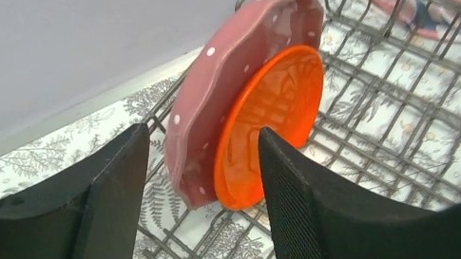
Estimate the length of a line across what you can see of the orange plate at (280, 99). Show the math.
Actual size ≈ 14.4 cm
Edges: (227, 208), (308, 47)
Apparent size = sqrt((308 - 227)^2 + (208 - 47)^2) = 180 px
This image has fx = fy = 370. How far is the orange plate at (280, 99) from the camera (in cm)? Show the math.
Depth = focal length * actual size / apparent size = 370 * 14.4 / 180 = 29.6 cm
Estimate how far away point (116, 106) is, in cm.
44.1
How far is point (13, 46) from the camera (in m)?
0.358
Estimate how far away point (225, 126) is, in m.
0.256
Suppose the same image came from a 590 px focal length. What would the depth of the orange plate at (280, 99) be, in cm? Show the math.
Depth = focal length * actual size / apparent size = 590 * 14.4 / 180 = 47.2 cm
